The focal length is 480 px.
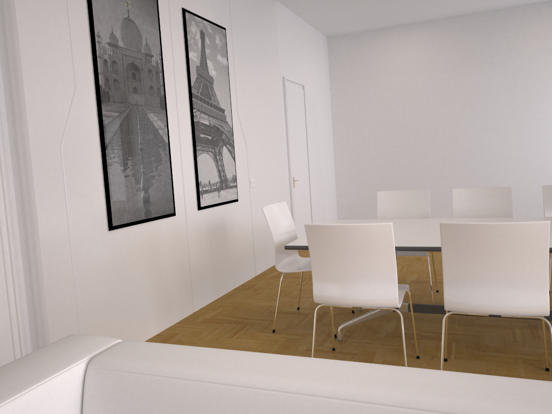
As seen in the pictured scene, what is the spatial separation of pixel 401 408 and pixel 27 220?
2562 millimetres

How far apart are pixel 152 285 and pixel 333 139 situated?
604cm

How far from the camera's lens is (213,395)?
959mm

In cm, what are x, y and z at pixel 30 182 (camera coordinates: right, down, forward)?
(-140, -8, 273)

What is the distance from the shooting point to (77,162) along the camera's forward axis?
119 inches

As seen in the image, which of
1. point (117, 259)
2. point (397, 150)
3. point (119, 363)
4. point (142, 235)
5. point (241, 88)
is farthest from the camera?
point (397, 150)

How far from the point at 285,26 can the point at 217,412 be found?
6687 mm

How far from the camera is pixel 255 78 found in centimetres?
553

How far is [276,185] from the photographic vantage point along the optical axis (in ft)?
19.7

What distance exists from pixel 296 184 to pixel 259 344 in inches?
155

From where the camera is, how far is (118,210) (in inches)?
131

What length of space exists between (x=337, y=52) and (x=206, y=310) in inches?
244

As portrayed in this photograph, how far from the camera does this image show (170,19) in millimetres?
4001

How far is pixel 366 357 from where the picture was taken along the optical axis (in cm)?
302

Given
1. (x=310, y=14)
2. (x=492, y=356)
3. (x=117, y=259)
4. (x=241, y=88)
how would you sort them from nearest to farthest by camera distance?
(x=492, y=356) → (x=117, y=259) → (x=241, y=88) → (x=310, y=14)

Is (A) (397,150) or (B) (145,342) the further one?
(A) (397,150)

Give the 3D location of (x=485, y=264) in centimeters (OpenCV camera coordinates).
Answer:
(101, 33, 231)

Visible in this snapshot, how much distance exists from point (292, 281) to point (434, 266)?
148 centimetres

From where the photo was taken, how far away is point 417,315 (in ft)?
12.3

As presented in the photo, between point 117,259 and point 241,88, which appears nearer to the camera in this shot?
point 117,259

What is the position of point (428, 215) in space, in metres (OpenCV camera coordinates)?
(1.36, 0.17, 4.25)

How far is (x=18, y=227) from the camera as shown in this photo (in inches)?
110

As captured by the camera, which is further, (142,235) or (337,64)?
(337,64)
